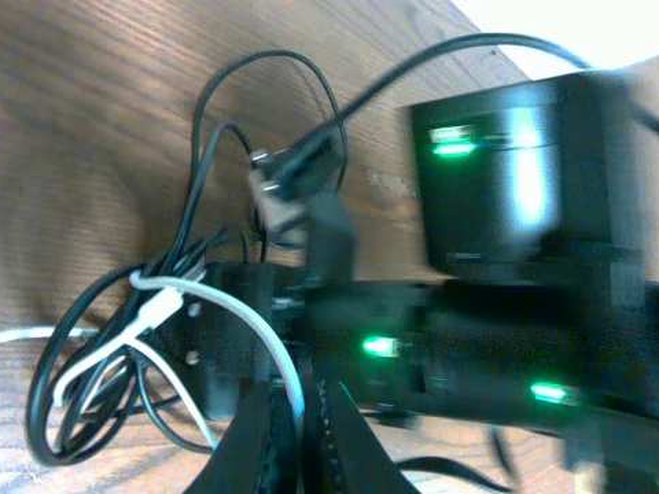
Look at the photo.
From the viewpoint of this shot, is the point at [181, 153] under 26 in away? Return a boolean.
true
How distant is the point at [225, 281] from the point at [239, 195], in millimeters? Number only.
154
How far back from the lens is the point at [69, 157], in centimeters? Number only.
24.2
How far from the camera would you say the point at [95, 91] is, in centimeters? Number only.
25.7
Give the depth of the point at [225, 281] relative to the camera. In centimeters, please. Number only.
18.4
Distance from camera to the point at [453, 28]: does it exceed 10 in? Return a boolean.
true
